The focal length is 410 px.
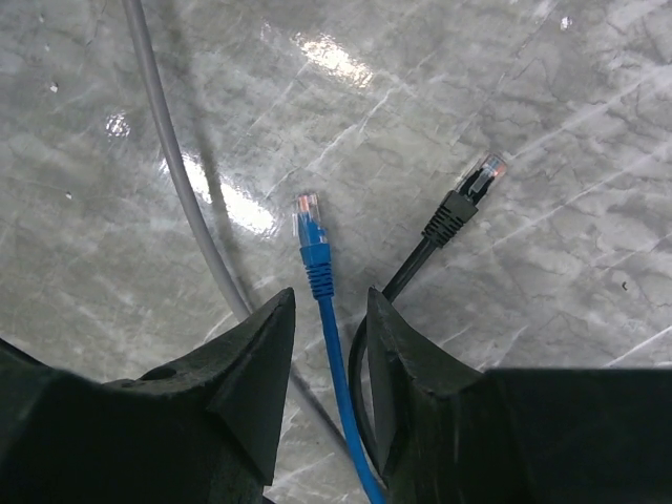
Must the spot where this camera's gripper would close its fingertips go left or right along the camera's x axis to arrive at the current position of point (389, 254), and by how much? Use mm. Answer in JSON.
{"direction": "right", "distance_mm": 25}

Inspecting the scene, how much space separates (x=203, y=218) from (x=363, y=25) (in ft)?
0.338

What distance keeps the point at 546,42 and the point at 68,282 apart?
0.754 ft

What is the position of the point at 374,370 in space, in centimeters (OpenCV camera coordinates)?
(0.9, 3.5, 11.9)

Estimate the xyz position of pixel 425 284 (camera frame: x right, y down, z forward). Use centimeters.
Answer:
(3.6, 1.5, 18.3)

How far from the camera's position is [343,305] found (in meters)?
0.186

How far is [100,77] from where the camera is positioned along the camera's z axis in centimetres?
16.9

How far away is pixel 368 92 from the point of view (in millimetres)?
167

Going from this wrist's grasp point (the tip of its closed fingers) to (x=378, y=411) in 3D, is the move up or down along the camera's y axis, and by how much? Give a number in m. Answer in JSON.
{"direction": "down", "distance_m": 0.024}

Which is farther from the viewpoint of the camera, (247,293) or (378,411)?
(247,293)

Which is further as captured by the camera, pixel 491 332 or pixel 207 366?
pixel 491 332

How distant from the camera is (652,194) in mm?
172

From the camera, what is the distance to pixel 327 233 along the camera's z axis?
18.0cm

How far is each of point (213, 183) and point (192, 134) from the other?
0.022 metres

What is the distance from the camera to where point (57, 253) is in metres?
0.186

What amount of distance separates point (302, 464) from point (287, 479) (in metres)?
0.012

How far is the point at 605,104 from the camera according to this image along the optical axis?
0.165 metres

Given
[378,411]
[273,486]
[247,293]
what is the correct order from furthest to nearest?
1. [273,486]
2. [247,293]
3. [378,411]

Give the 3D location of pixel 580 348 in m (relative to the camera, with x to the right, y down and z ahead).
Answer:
(0.108, 0.045, 0.187)

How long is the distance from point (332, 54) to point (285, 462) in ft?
0.625

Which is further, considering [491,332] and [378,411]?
[491,332]

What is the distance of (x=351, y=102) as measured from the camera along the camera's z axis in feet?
0.551

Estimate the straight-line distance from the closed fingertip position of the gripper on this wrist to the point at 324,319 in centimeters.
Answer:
2.7

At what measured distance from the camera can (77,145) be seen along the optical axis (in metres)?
0.175

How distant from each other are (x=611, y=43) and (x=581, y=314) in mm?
113

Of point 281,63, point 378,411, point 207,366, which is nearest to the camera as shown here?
point 207,366

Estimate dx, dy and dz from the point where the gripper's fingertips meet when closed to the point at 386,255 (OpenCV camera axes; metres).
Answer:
(0.024, -0.016, 0.032)
